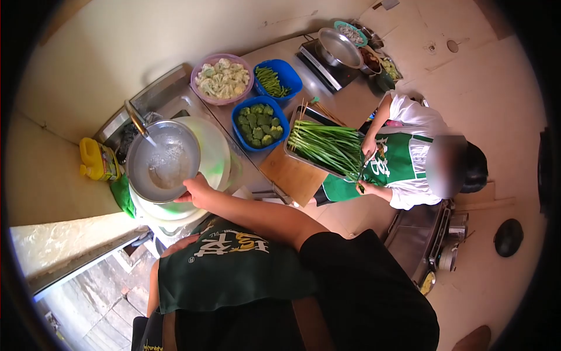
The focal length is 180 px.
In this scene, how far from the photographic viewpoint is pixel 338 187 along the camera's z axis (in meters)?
1.265

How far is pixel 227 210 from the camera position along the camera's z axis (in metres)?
0.394

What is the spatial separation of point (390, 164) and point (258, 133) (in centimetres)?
61.1

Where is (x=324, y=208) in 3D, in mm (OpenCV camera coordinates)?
(466, 364, 1741)

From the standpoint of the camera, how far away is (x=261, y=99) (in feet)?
2.255

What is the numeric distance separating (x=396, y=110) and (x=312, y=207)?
128.3 centimetres

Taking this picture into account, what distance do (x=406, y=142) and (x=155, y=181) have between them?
0.970 metres

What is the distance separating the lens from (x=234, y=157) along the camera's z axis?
0.706 metres

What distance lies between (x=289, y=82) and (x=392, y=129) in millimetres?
552

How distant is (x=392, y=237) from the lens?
2.118 meters

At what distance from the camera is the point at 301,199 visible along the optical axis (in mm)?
777

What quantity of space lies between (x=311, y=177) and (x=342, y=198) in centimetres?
62.1

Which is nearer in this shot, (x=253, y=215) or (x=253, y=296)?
(x=253, y=296)

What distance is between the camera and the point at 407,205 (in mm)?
746

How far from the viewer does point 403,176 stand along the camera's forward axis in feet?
2.252

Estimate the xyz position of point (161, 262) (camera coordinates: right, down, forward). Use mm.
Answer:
(-209, 162, 244)

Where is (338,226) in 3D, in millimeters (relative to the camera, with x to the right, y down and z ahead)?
(654, 580, 1817)

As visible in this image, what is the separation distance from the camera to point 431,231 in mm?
1469

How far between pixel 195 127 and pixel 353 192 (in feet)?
3.658
